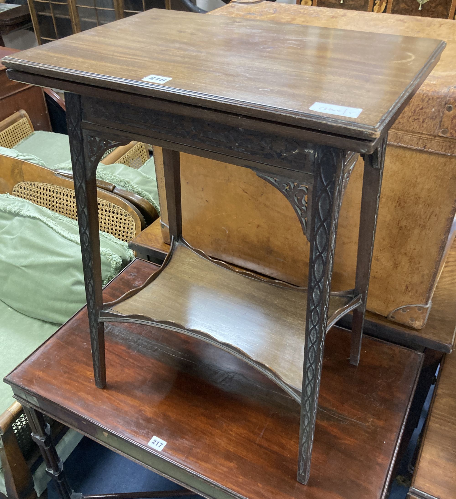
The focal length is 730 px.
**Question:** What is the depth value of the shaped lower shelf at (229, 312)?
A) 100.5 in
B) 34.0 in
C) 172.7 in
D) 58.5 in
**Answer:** D

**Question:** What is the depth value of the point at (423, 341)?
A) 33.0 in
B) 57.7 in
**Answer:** B

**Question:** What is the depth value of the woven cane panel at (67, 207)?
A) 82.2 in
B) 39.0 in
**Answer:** A

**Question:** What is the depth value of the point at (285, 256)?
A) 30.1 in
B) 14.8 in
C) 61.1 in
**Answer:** C

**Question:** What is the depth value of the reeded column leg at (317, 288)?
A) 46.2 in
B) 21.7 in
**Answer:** A

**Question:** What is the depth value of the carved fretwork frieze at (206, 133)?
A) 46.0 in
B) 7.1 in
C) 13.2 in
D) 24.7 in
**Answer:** A

